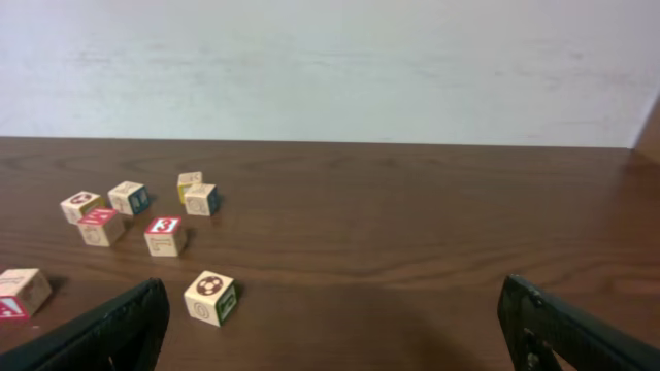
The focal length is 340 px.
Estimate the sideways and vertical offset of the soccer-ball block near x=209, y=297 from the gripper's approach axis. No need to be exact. 96 mm left, then 125 mm down.
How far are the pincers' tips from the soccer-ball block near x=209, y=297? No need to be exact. 207 mm.
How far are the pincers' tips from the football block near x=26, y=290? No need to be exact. 319 mm.
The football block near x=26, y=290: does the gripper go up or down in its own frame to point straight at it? Down.
